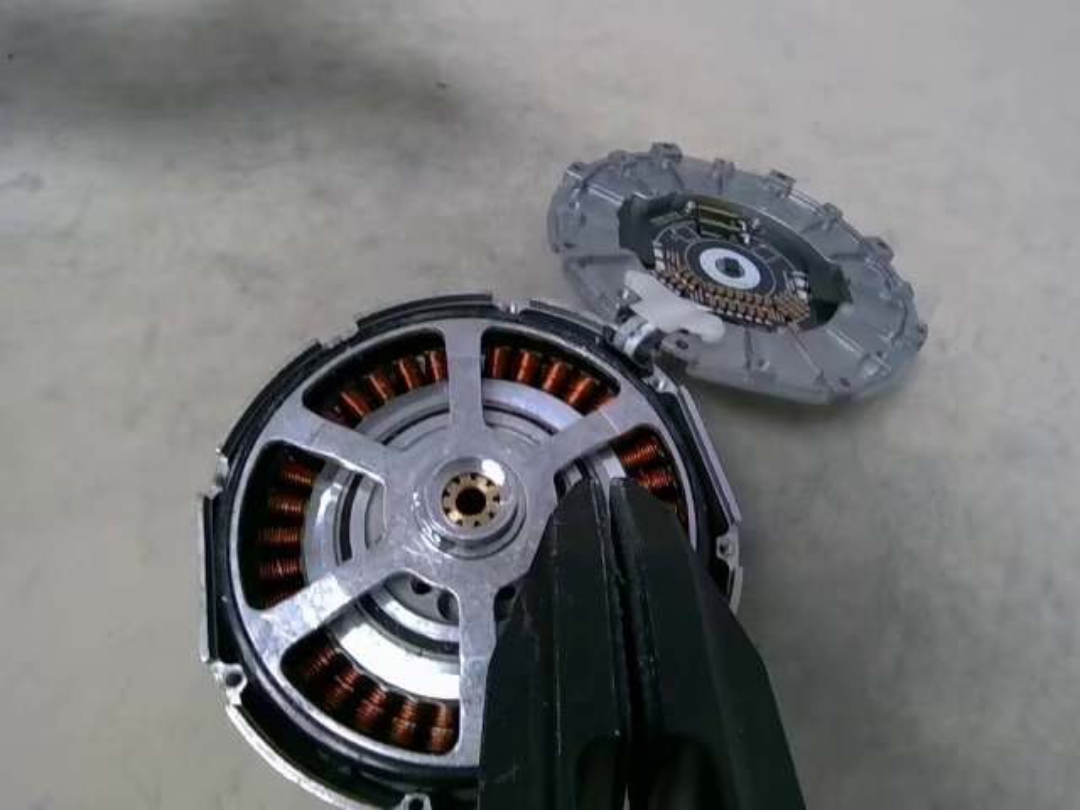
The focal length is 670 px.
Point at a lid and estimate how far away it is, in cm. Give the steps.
Location: (766, 294)
Edges: (572, 166), (895, 377)
Span in the image = √((895 - 572)² + (377 - 166)²) = 386 px
True span ≈ 8.5 cm
Depth = focal length × true span / span in the image = 670 × 8.5 / 386 = 14.8 cm
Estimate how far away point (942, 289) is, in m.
0.17
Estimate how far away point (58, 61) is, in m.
0.18
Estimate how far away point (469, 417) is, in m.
0.11
